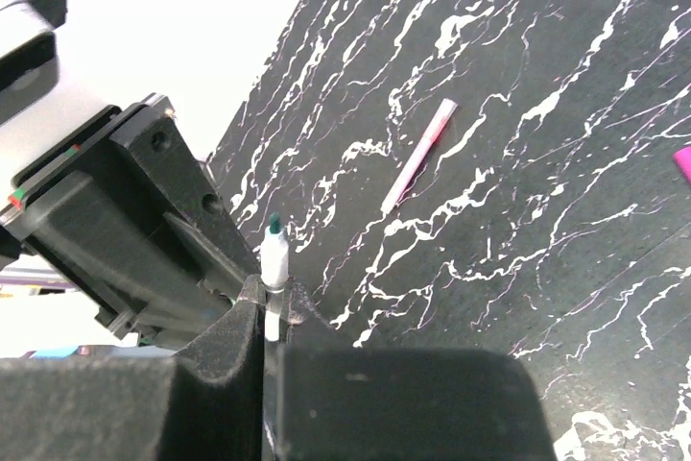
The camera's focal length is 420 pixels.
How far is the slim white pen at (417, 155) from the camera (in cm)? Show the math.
True span ≈ 11.9 cm
Edge pixels: (382, 212), (451, 101)
Apparent span = √((451 − 382)² + (212 − 101)²) = 131 px
Distance = focal length × true span / apparent span = 420 × 11.9 / 131 = 38.2 cm
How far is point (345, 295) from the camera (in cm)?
44.6
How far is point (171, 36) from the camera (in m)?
0.578
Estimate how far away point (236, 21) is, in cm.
60.2
